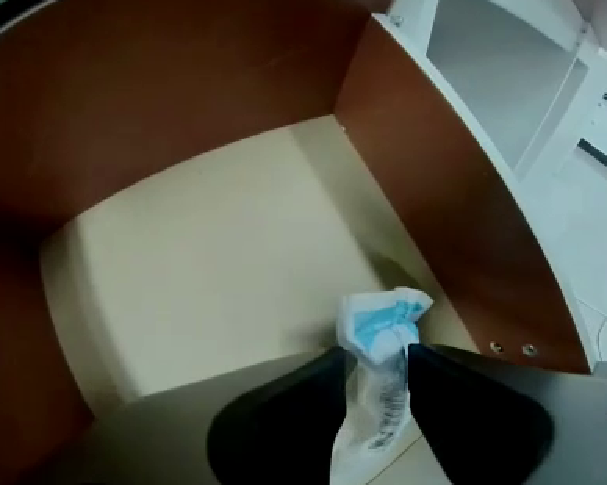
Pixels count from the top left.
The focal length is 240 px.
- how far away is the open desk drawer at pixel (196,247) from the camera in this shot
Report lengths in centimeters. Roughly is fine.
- roughly 16 cm
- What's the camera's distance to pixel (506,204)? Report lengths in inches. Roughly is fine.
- roughly 4 in
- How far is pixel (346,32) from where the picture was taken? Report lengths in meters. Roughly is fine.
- roughly 0.13 m
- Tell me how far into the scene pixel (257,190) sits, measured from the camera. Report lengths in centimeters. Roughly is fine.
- roughly 18 cm
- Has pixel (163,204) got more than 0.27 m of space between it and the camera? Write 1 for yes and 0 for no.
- 0
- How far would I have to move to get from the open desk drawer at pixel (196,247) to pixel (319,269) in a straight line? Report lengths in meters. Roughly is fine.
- roughly 0.09 m
